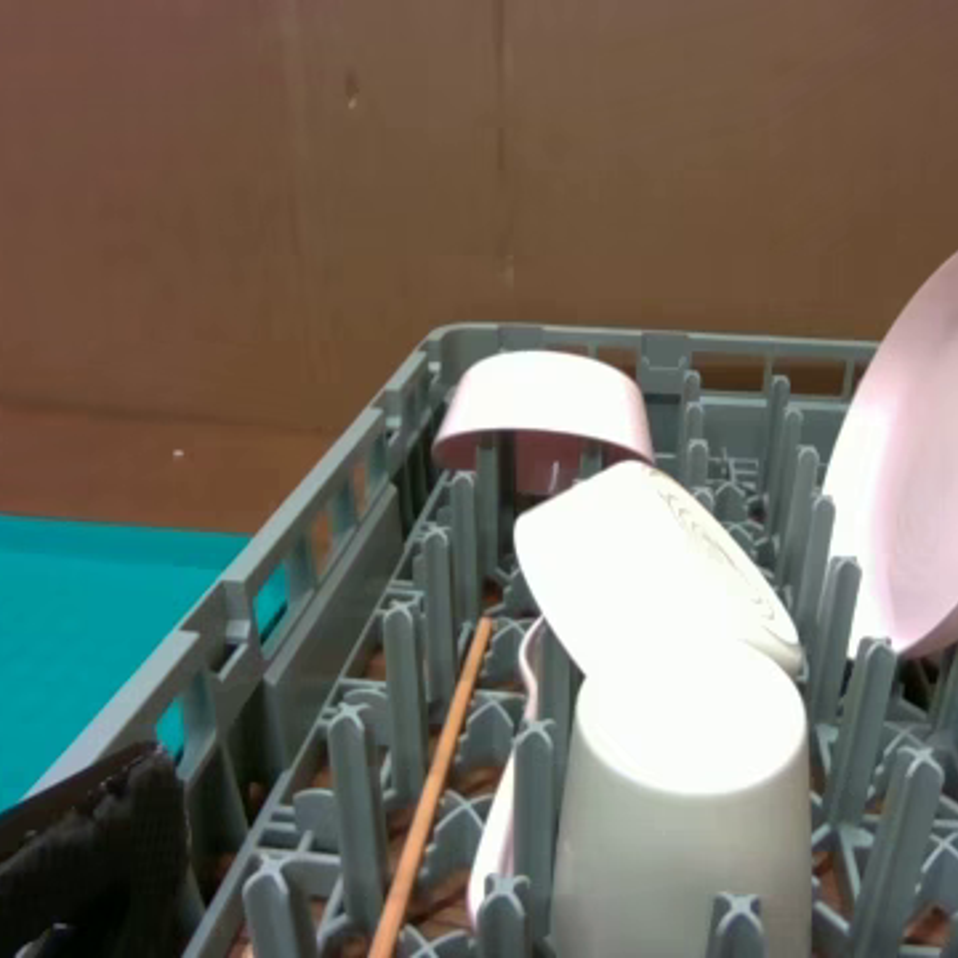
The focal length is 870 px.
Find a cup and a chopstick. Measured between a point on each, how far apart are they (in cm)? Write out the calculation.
Cup: at (685, 823), depth ≈ 19.4 cm
Chopstick: at (395, 914), depth ≈ 25.8 cm
Difference across the image ≈ 9.6 cm
Depth difference = 25.8 − 19.4 = 6.4 cm
Straight-line distance = √(difference across the image² + depth difference²) = √(9.6² + 6.4²) = 11.5 cm
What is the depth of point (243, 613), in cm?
28.8
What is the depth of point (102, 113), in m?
0.587
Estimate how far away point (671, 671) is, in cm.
22.3
